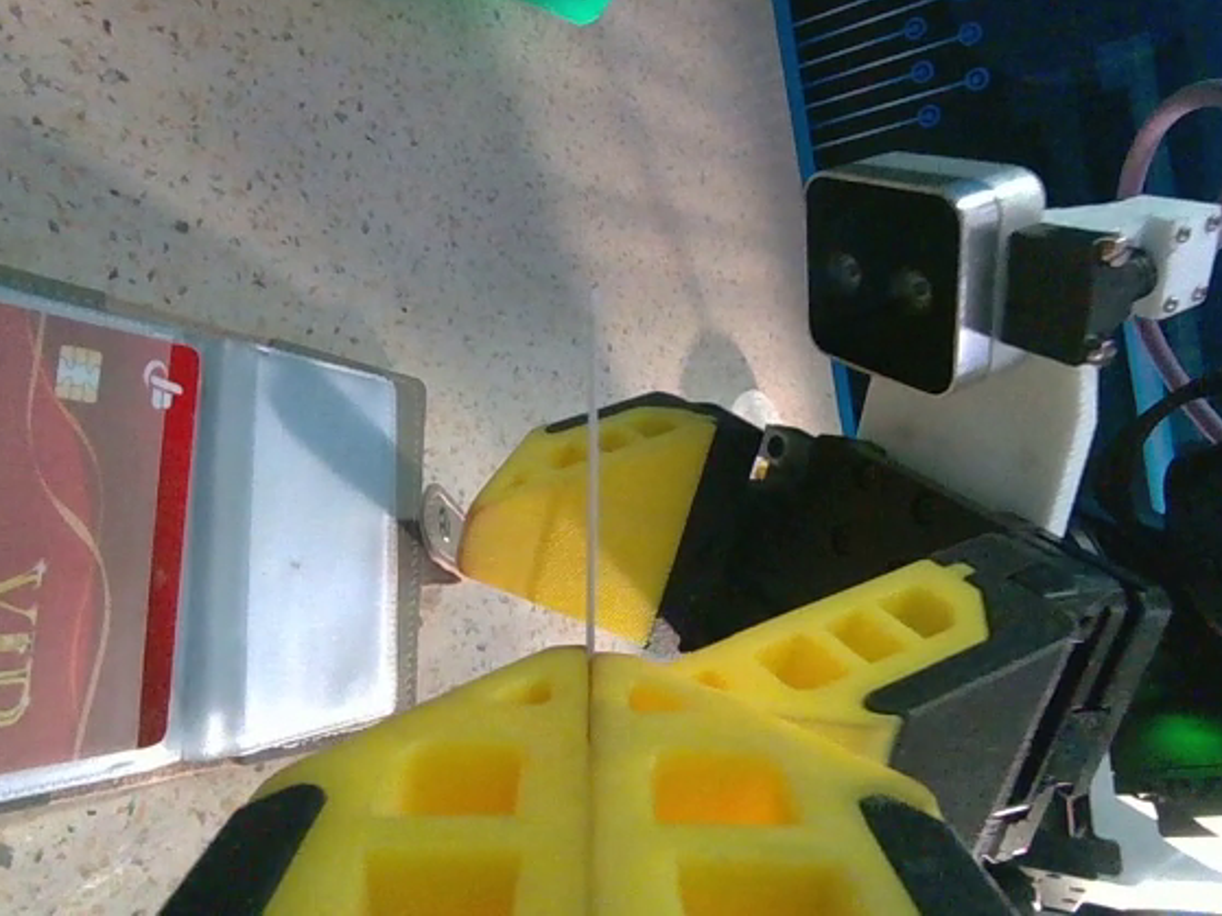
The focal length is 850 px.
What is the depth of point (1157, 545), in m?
0.193
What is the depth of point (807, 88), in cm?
74.3
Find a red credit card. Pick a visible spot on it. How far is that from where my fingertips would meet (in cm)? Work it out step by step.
Where the fingertips would meet: at (588, 702), depth ≈ 9.3 cm
Red credit card: at (36, 549), depth ≈ 16.0 cm
Ahead = object depth − fingertip depth = 16.0 − 9.3 = 6.7 cm
Right of the fingertips ≈ -10.4 cm
Down from the fingertips ≈ -0.4 cm
Straight-line distance = √(ahead² + right² + down²) = √(6.7² + (-10.4)² + (-0.4)²) = 12.4 cm
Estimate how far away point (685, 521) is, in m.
0.199
